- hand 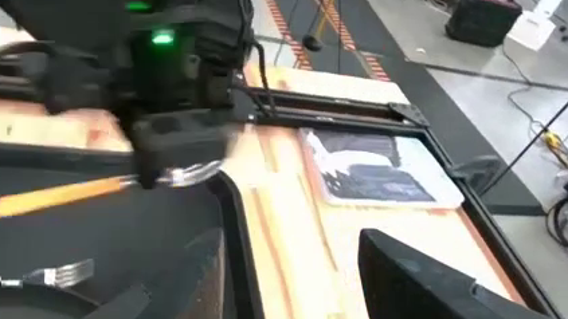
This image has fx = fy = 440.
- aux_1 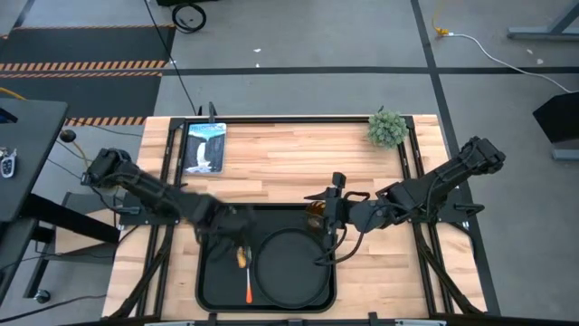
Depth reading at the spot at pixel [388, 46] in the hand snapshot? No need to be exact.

3.4 m

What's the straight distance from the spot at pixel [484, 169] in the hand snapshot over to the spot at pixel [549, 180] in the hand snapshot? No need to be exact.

2.2 m

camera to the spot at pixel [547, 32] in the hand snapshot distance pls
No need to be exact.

4.2 m

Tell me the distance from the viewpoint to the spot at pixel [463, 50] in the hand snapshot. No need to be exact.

3.8 m

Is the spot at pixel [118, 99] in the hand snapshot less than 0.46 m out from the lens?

yes

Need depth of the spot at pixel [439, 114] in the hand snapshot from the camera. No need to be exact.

2.8 m

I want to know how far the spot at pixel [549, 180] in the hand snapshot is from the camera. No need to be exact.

2.6 m

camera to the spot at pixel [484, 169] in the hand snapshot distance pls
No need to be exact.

0.7 m

